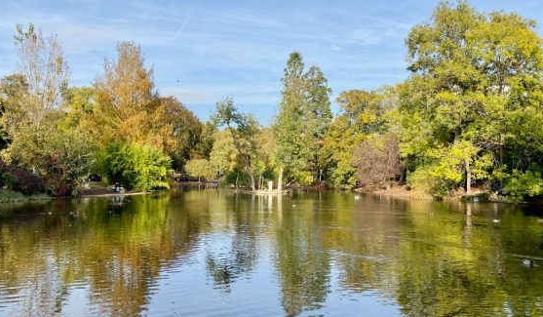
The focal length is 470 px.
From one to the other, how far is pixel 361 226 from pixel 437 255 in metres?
6.95

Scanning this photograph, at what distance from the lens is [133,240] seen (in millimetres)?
17270

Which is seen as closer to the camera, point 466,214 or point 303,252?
point 303,252

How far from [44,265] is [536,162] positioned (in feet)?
126

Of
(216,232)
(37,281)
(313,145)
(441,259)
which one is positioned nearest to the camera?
(37,281)

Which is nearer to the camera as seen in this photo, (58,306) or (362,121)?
(58,306)

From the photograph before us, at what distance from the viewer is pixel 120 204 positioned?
33.4 meters

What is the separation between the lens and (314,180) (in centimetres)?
7121

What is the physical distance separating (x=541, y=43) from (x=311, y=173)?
37.1m

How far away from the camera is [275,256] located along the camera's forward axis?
48.9 feet

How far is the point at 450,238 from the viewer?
18.6 metres

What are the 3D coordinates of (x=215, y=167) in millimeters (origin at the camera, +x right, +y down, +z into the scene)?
(-8661, 1372, 73364)

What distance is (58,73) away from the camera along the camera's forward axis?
4396 cm

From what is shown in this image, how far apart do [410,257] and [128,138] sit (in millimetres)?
41525

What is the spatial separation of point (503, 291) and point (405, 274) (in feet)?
7.93

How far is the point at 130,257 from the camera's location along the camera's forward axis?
14049mm

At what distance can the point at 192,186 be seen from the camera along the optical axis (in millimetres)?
71721

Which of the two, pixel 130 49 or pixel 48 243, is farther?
pixel 130 49

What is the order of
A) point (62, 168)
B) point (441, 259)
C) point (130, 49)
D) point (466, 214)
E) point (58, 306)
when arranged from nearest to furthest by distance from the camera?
point (58, 306)
point (441, 259)
point (466, 214)
point (62, 168)
point (130, 49)

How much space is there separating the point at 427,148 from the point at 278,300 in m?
37.4

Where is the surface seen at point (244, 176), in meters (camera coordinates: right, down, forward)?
(-3.56, 2.29, 61.43)

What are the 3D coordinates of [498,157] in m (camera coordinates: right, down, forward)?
(20.08, -0.08, 42.04)

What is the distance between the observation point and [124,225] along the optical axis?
2134 cm
